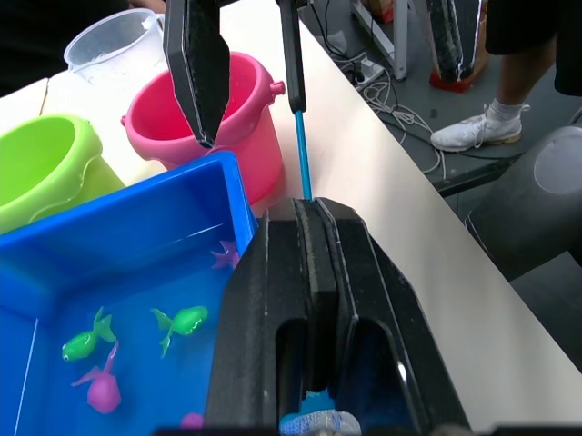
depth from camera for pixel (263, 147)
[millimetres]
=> About 267 mm
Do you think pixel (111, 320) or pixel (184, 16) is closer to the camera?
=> Pixel (184, 16)
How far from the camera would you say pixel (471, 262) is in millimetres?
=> About 228 mm
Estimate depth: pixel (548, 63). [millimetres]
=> About 880 mm
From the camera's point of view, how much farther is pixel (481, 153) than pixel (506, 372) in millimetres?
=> About 854 mm
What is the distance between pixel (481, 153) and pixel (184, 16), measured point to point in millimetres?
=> About 1106 mm
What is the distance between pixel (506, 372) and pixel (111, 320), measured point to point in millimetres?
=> About 248 mm
